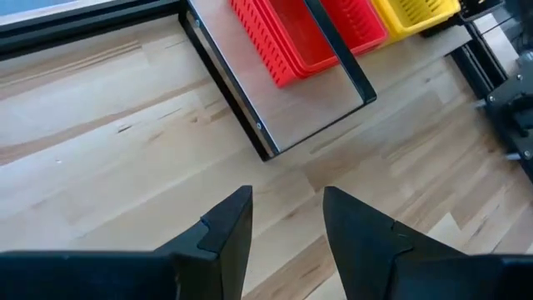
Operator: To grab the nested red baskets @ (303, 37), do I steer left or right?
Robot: Looks like right.
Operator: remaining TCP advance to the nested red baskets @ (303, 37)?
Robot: Roughly 19.4 cm.
